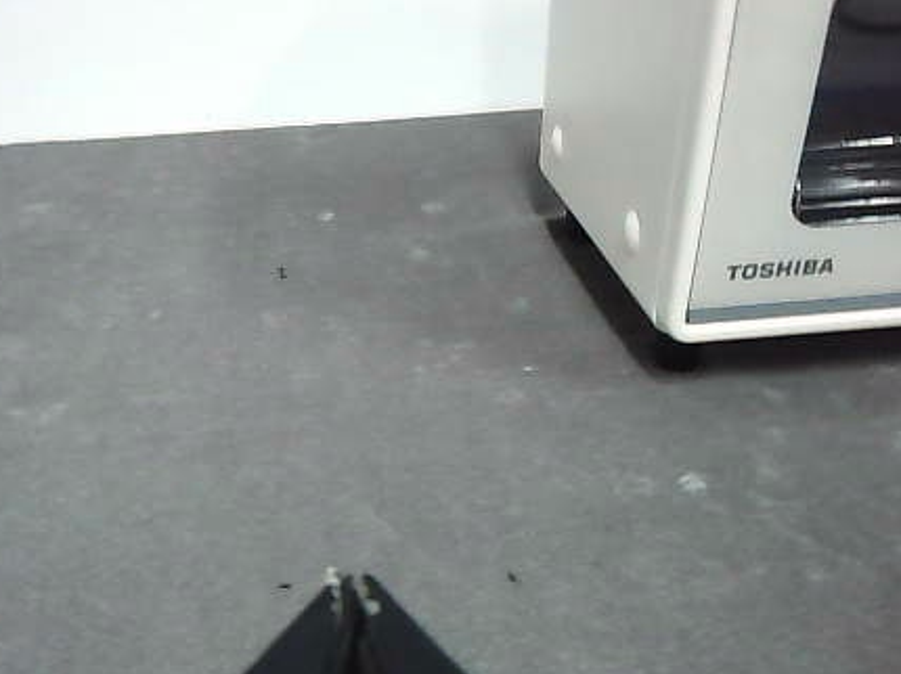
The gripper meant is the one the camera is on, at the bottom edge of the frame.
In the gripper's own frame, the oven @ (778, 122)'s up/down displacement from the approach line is 50 mm up.
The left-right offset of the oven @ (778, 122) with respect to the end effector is 146 mm to the right.
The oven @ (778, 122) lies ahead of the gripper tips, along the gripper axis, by 240 mm.
